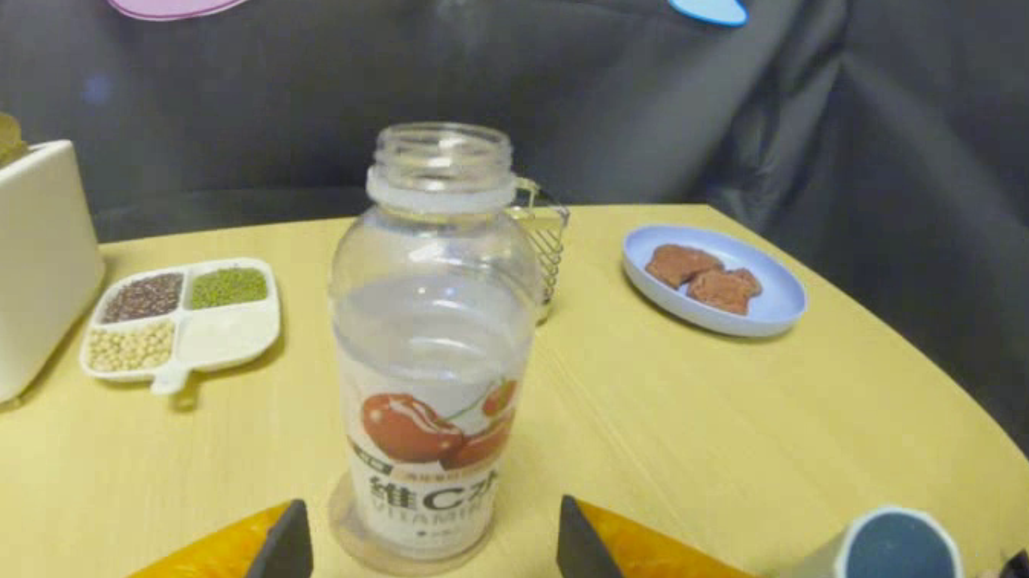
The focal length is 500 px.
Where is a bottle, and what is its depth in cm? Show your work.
Pixel: (434, 361)
Opposite edges: (337, 350), (531, 350)
Apparent size = 531 - 337 = 194 px
Actual size ≈ 5.2 cm
Depth = focal length · actual size / apparent size = 500 · 5.2 / 194 = 13.4 cm
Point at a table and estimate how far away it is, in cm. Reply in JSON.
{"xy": [682, 422], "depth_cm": 29.2}
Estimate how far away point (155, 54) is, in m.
0.455
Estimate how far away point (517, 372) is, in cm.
13.8
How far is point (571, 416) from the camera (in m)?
0.294
